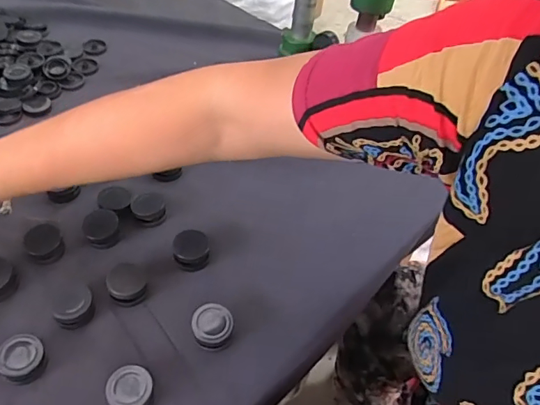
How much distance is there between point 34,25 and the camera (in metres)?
0.669

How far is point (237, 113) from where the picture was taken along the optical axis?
0.337 metres

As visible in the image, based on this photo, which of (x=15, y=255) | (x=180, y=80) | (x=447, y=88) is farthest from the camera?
(x=15, y=255)

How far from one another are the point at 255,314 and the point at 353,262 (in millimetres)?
113

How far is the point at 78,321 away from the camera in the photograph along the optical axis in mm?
370

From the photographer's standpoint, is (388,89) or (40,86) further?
(40,86)

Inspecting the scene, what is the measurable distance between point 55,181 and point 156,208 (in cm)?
11.9

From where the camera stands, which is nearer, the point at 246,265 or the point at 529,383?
the point at 529,383

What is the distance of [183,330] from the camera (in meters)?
0.384

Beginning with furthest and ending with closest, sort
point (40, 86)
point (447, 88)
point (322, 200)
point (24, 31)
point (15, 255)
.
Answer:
point (24, 31) > point (40, 86) > point (322, 200) > point (15, 255) > point (447, 88)

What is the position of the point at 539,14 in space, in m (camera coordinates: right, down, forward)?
(0.116, -0.081, 0.217)

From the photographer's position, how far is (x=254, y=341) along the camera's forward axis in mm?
392

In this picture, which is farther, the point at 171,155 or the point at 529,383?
the point at 171,155

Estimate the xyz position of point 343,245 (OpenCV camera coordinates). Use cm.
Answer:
(7.0, 4.1, 46.8)

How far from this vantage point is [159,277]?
1.366ft

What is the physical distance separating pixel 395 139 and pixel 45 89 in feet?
1.526

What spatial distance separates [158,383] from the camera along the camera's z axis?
0.350m

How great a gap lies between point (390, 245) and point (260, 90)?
22.4 cm

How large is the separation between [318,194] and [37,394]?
298mm

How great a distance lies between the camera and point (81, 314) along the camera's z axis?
1.224 feet

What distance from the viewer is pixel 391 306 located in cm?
52.7

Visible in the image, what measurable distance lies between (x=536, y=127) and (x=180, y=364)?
28.3 centimetres

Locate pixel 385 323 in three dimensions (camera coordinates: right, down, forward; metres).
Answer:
(0.125, 0.133, 0.534)
